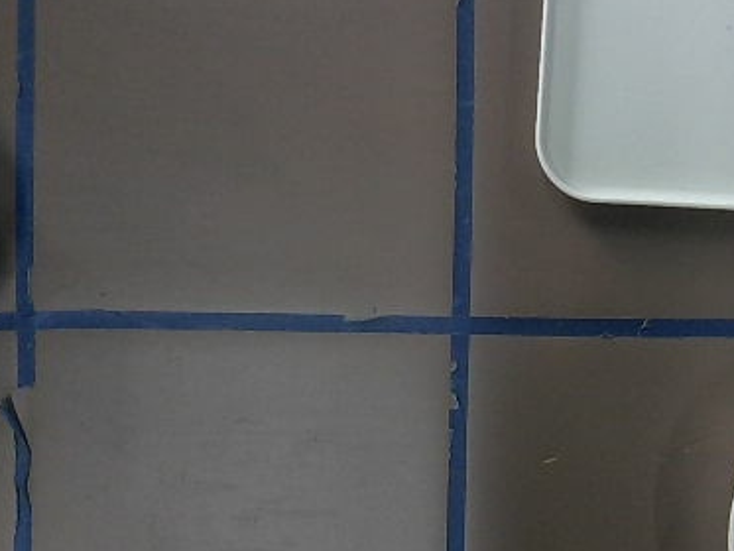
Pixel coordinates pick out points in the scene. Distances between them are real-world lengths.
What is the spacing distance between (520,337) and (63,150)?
272 millimetres

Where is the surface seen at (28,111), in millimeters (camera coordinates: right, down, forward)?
(-185, -90, 524)

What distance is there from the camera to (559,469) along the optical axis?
49.4 cm

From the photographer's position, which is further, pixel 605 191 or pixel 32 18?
pixel 32 18

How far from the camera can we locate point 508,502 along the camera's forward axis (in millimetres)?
497

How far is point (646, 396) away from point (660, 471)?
0.042 m

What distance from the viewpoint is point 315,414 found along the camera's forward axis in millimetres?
508

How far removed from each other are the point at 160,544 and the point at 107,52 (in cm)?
27.4

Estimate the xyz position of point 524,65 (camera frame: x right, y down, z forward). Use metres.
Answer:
(0.086, -0.115, 0.498)

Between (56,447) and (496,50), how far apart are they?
1.077ft

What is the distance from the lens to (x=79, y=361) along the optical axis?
1.708 feet

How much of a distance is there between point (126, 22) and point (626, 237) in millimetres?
298

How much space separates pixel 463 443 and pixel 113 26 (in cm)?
30.0

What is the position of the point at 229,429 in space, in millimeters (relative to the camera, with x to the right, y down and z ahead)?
(-76, 86, 512)

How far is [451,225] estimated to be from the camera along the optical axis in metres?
0.501

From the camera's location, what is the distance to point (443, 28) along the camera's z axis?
50.2 centimetres

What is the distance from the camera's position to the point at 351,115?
0.507m

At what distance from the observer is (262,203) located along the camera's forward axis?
511mm

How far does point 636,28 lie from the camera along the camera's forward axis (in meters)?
0.490
